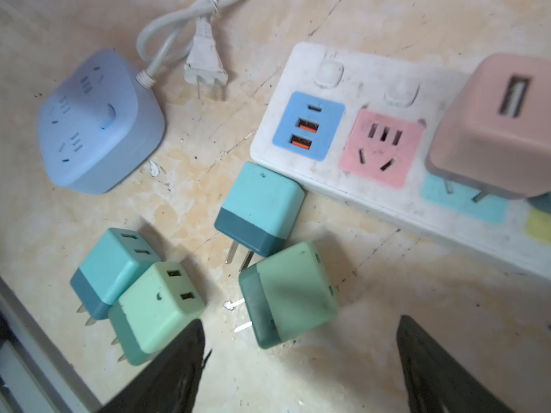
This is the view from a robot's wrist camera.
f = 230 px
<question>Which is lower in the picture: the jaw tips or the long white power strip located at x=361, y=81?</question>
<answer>The jaw tips</answer>
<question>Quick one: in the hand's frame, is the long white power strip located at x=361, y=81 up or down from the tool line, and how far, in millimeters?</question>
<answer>87 millimeters up</answer>
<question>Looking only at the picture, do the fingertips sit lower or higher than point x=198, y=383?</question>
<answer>Higher</answer>
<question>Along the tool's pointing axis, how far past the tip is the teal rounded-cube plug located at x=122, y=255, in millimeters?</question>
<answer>61 millimeters</answer>
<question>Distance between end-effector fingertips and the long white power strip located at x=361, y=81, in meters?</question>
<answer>0.126 meters</answer>
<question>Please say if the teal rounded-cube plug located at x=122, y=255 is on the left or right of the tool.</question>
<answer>Left</answer>
